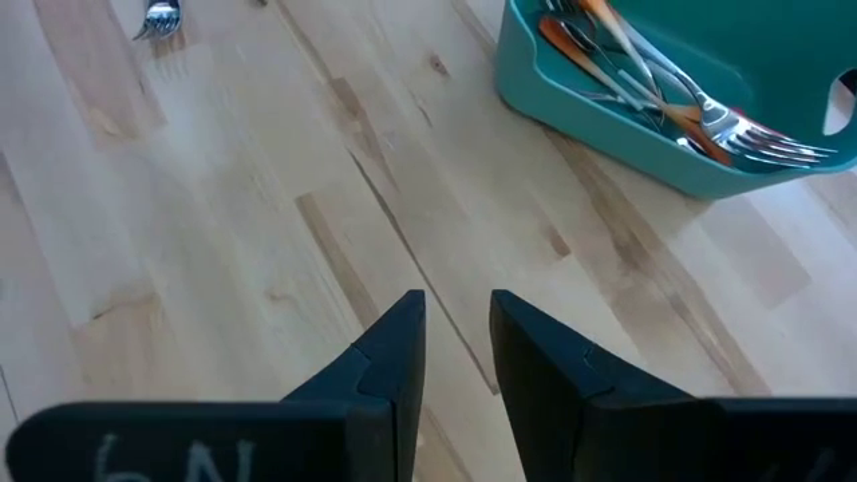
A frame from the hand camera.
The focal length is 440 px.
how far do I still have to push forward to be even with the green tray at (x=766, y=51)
~9.0 in

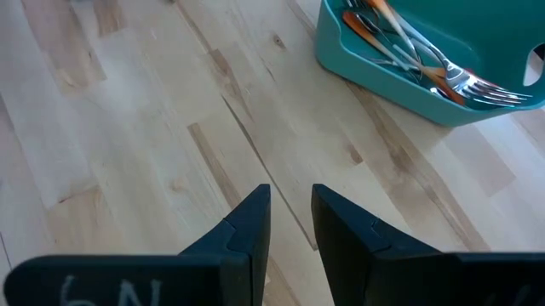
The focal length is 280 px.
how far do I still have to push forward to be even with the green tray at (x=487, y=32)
~9.0 in

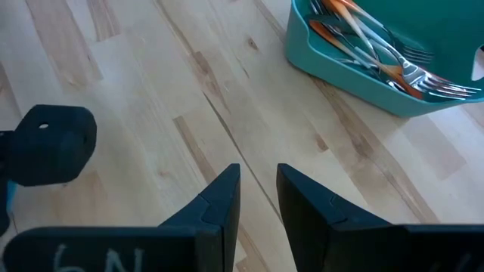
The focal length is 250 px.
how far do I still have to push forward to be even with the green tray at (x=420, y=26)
~9.3 in

